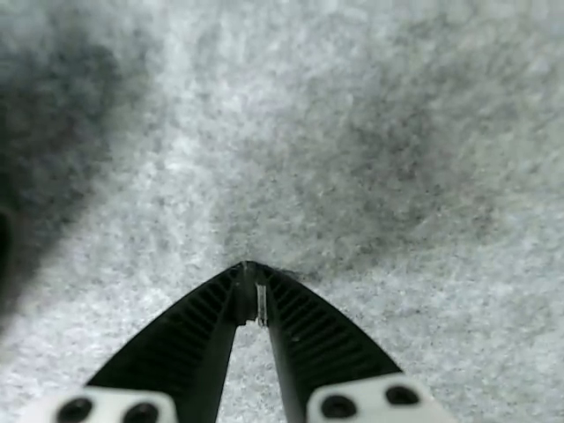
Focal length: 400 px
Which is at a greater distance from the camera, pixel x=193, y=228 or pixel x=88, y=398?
pixel x=193, y=228

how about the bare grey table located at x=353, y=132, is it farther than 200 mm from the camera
nope

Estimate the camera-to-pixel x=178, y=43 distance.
84 mm

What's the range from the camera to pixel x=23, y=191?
102 mm

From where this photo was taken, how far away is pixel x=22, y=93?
88 mm

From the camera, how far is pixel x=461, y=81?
90 mm

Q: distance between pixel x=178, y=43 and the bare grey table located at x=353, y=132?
44 mm

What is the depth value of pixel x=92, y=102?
90 mm

